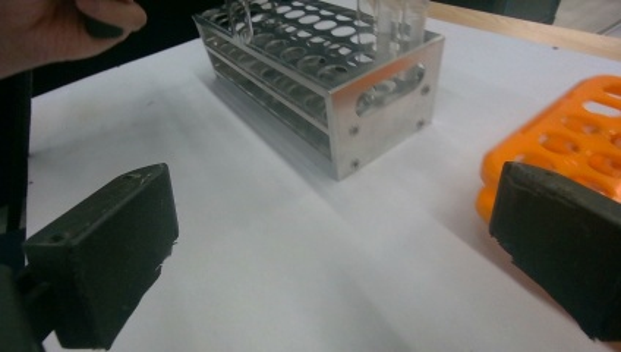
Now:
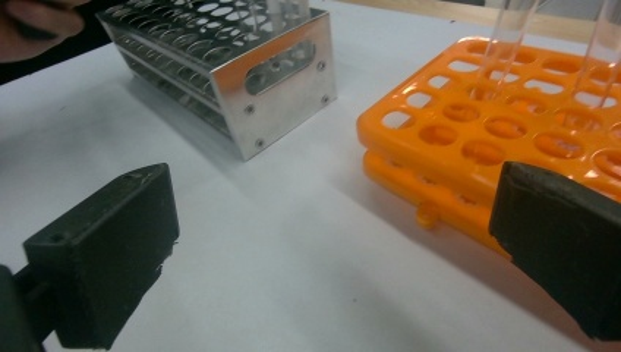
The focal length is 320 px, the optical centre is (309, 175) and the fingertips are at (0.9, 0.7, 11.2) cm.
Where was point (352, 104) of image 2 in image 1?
[448, 131]
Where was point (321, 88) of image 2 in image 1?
[419, 112]
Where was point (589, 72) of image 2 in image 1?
out of view
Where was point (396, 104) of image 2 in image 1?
[529, 145]
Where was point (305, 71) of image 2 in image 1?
[410, 94]
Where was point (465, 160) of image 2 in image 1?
out of view
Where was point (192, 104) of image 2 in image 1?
[283, 114]
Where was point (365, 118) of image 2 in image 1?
[494, 154]
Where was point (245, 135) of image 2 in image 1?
[344, 156]
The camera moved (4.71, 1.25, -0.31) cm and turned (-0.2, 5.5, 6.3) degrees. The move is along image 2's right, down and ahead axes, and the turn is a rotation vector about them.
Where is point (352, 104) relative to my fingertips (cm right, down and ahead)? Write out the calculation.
Same point in image 1: (448, 131)
Lens distortion: small
Corrected for the turn = (448, 131) rotated by (0.2, -5.5, -6.3) degrees = (408, 119)
Parallax in x = 408 - 352 = 56 px
Pixels from centre = 408 - 309 = 99 px
Depth = (focal length * move right - pixels from centre * move ahead) / parallax = (320 * 4.71 - 99 * (-0.31)) / 56 = (1507.2 - (-30.69)) / 56 = 1537.89 / 56 = 27.5 cm
Right of the camera = (x - centre x) * depth / focal length = (352 - 309) * 27.5 / 320 = 3.7 cm
Down from the camera = (y - centre y) * depth / focal length = (104 - 175) * 27.5 / 320 = -6.1 cm
Offset = (right, down, depth) - fingertips = (3.7, -6.1, 27.5) - (0.9, 0.7, 11.2) = (2.8, -6.8, 16.3) cm
Would the fingertips close on that exact spot? no
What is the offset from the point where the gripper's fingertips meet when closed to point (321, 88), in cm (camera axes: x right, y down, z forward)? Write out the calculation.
Same point in image 1: (419, 112)
Lens distortion: small
Corrected for the turn = (419, 112) rotated by (0.2, -5.5, -6.3) degrees = (378, 103)
Parallax in x = 378 - 321 = 57 px
Pixels from centre = 378 - 309 = 69 px
Depth = (focal length * move right - pixels from centre * move ahead) / parallax = (320 * 4.71 - 69 * (-0.31)) / 57 = (1507.2 - (-21.39)) / 57 = 1528.59 / 57 = 26.8 cm
Right of the camera = (x - centre x) * depth / focal length = (321 - 309) * 26.8 / 320 = 1.0 cm
Down from the camera = (y - centre y) * depth / focal length = (88 - 175) * 26.8 / 320 = -7.3 cm
Offset = (right, down, depth) - fingertips = (1.0, -7.3, 26.8) - (0.9, 0.7, 11.2) = (0.1, -8.0, 15.6) cm
Would the fingertips close on that exact spot? no
